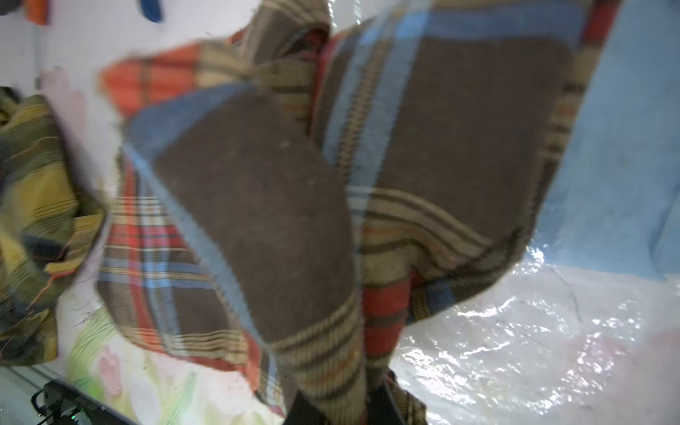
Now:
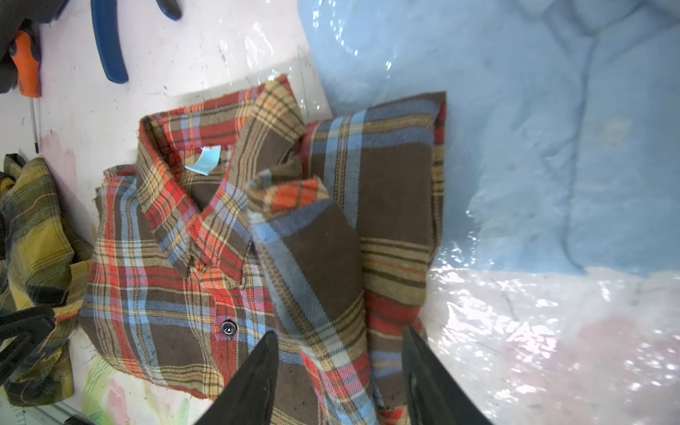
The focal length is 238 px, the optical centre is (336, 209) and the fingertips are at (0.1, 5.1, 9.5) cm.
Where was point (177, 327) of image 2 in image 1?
[202, 290]
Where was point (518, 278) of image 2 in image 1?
[592, 278]
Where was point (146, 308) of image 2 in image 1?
[168, 270]
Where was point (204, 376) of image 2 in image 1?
[229, 343]
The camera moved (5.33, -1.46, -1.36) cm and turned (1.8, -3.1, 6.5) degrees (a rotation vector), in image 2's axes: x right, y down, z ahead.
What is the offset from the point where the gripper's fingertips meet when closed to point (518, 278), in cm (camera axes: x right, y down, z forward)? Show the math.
Match in image 1: (592, 278)
Lens distortion: small
Corrected for the turn = (592, 278) rotated by (-1.8, 3.1, -6.5) degrees = (631, 258)
Parallax in x = 631 - 518 = 113 px
Pixels from centre = 631 - 336 = 295 px
Depth = (focal length × move right - pixels from centre × move ahead) / parallax = (238 × 5.33 - 295 × (-1.36)) / 113 = (1268.54 - (-401.2)) / 113 = 1669.74 / 113 = 14.8 cm
Right of the camera ≈ 11.4 cm
Down from the camera ≈ 4.0 cm
From the fingertips = (right, down, depth) - fingertips = (11.4, 4.0, 14.8) - (0.1, 5.1, 9.5) = (11.3, -1.1, 5.3) cm
Between the fingers? no
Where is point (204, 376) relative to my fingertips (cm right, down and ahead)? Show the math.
Match in image 1: (229, 343)
Lens distortion: small
Corrected for the turn = (229, 343) rotated by (-1.8, 3.1, -6.5) degrees = (258, 361)
Parallax in x = 258 - 204 = 54 px
Pixels from centre = 258 - 336 = -78 px
Depth = (focal length × move right - pixels from centre × move ahead) / parallax = (238 × 5.33 - (-78) × (-1.36)) / 54 = (1268.54 - 106.08) / 54 = 1162.46 / 54 = 21.5 cm
Right of the camera ≈ -12.0 cm
Down from the camera ≈ 14.1 cm
From the fingertips = (right, down, depth) - fingertips = (-12.0, 14.1, 21.5) - (0.1, 5.1, 9.5) = (-12.1, 9.0, 12.0) cm
Between the fingers? no
